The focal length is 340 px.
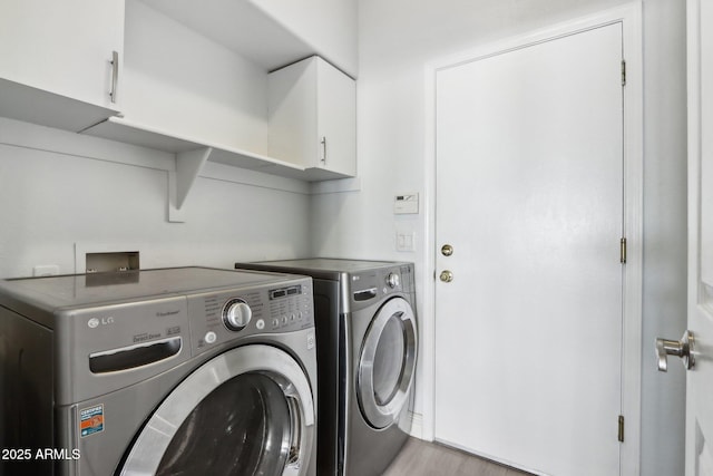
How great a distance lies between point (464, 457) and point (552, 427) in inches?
18.3

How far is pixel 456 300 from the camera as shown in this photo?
1.81m

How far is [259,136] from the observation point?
1963 millimetres

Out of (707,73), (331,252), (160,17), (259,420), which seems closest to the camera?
(707,73)

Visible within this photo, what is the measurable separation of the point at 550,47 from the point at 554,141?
1.43 ft

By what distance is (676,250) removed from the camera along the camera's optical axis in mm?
1325

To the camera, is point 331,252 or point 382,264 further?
point 331,252

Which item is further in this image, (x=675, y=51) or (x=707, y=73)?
(x=675, y=51)

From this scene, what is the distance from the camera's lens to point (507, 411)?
1.67 meters

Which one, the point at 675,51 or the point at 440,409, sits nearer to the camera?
the point at 675,51

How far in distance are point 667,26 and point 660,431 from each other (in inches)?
63.3

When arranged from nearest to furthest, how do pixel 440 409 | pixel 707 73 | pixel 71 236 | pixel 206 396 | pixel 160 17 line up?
pixel 707 73, pixel 206 396, pixel 71 236, pixel 160 17, pixel 440 409

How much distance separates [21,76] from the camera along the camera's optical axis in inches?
34.6

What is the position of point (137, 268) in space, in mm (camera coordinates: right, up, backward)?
(-933, -128, -1448)

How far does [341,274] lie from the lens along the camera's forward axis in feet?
4.41

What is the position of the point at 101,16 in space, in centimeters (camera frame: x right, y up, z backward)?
(-77, 67, -102)

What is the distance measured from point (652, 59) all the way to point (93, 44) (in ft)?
6.61

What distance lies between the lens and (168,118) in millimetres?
1542

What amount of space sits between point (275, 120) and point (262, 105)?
0.41ft

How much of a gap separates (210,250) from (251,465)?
1019 mm

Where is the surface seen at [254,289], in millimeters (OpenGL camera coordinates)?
(-290, -146, -965)

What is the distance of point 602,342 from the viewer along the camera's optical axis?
57.4 inches

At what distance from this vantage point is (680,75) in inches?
51.8
